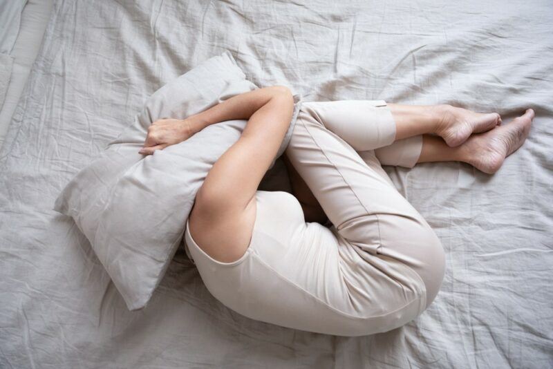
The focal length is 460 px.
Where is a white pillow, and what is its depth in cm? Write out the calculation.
Position in the image: (155, 182)
Opposite edges: (104, 265), (230, 55)
Apparent span = sqrt((230 - 104)^2 + (265 - 55)^2) = 245 px
Actual span: about 56.0 cm
Depth = focal length * actual span / apparent span = 460 * 56.0 / 245 = 105.1 cm
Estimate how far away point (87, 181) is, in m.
1.114
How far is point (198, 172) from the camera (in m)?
1.051
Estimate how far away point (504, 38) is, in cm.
134.6
